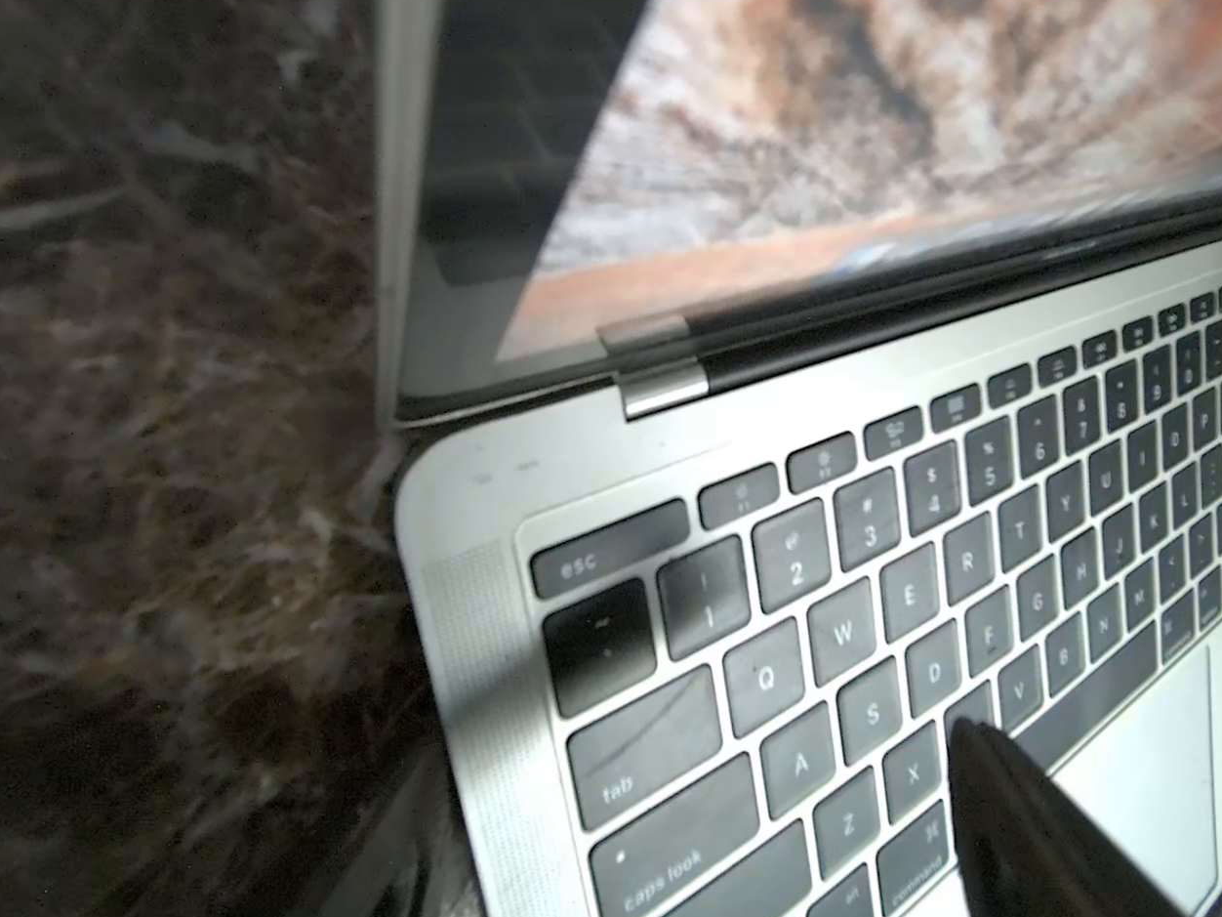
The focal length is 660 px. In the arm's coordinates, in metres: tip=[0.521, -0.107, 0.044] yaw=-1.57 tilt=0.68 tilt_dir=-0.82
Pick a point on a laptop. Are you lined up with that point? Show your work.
Laptop: pixel (863, 438)
Spot straight below the gripper: (661, 715)
Offset right in the picture ≈ 0.046 m
Offset up in the picture ≈ 0.039 m
Picture right, in the arm's axes = (cos(yaw), sin(yaw)) = (cos(-1.57), sin(-1.57)) = (0.001, -1.000)
Picture up, in the arm's axes = (-sin(yaw), cos(yaw)) = (1.000, 0.001)
Move = offset right * picture right + offset up * picture up = 0.046 * (0.001, -1.000) + 0.039 * (1.000, 0.001) = (0.039, -0.046) m
Goal = tip + move = (0.521, -0.107) + (0.039, -0.046) = (0.560, -0.153) m
Distance to move = sqrt(0.039^2 + (-0.046)^2) = 0.060 m
Lined up (within 0.02 m)? 0.060 >= 0.02, so no
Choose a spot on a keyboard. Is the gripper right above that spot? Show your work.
Keyboard: pixel (993, 553)
Spot straight below the gripper: (661, 715)
Offset right in the picture ≈ 0.088 m
Offset up in the picture ≈ 0.011 m
Picture right, in the arm's axes = (cos(yaw), sin(yaw)) = (cos(-1.57), sin(-1.57)) = (0.001, -1.000)
Picture up, in the arm's axes = (-sin(yaw), cos(yaw)) = (1.000, 0.001)
Move = offset right * picture right + offset up * picture up = 0.088 * (0.001, -1.000) + 0.011 * (1.000, 0.001) = (0.011, -0.088) m
Goal = tip + move = (0.521, -0.107) + (0.011, -0.088) = (0.532, -0.195) m
Distance to move = sqrt(0.011^2 + (-0.088)^2) = 0.089 m
Lined up (within 0.02 m)? 0.089 >= 0.02, so no
